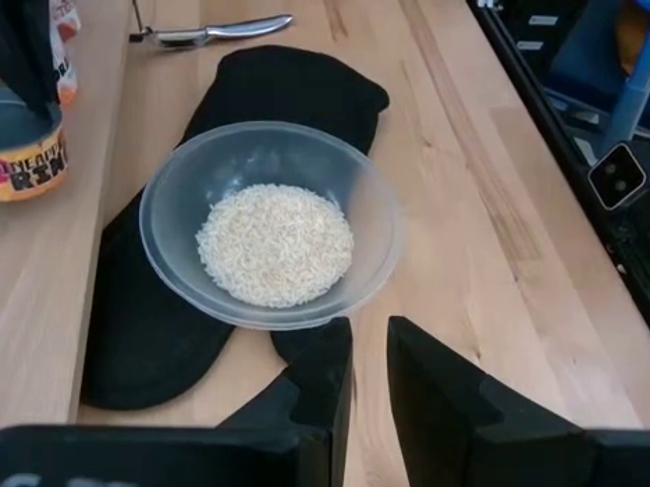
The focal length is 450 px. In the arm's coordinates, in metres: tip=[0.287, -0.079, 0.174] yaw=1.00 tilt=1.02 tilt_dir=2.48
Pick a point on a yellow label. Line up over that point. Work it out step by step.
Yellow label: pixel (3, 174)
Going straight down, the gripper lands at: (298, 485)
Offset right in the image ≈ -0.166 m
Offset up in the image ≈ 0.124 m
Image right, in the arm's axes = (cos(yaw), sin(yaw)) = (cos(1.00), sin(1.00)) = (0.540, 0.841)
Image up, in the arm's axes = (-sin(yaw), cos(yaw)) = (-0.841, 0.540)
Move = offset right × image right + offset up × image up = -0.166 × (0.540, 0.841) + 0.124 × (-0.841, 0.540) = (-0.194, -0.073) m
New position = tip + move = (0.287, -0.079) + (-0.194, -0.073) = (0.093, -0.152) m
Length of the move = √((-0.194)² + (-0.073)²) = 0.207 m
Lined up before moving (within 0.02 m)? 0.207 ≥ 0.02, so no
